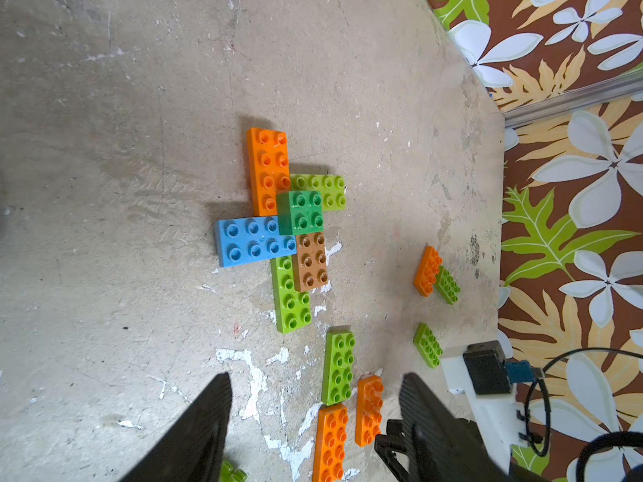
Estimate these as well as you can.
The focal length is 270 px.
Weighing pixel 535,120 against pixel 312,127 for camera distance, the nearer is pixel 312,127.
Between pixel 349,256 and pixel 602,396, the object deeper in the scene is pixel 602,396.
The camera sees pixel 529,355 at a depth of 62.6 cm.
